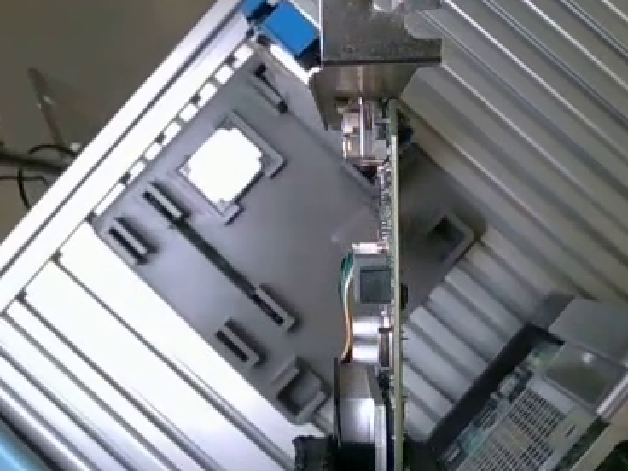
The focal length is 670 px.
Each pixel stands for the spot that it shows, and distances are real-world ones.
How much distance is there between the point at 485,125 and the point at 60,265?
1.116 ft

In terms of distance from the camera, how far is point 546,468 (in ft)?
1.161

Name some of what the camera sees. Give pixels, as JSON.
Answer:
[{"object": "gpu", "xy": [374, 301]}]

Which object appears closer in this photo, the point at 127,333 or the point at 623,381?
the point at 623,381

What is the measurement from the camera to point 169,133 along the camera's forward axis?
50.7cm

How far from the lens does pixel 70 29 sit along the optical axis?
53.59 inches

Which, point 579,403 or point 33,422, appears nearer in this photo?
point 579,403

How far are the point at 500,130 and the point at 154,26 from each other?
1.030m

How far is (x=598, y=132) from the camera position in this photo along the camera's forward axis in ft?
1.658

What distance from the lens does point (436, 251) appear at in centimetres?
48.9

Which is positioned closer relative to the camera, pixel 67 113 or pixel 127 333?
pixel 127 333

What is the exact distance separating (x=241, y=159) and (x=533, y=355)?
0.250 m

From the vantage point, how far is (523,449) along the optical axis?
39.0 cm

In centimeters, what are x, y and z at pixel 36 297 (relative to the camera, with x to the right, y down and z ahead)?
(-21.1, 4.7, 51.0)

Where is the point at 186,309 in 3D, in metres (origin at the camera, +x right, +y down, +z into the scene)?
(-0.094, 0.055, 0.499)

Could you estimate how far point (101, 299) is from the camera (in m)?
0.509

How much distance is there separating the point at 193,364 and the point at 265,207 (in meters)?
0.129

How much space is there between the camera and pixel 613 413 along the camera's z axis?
33.8cm
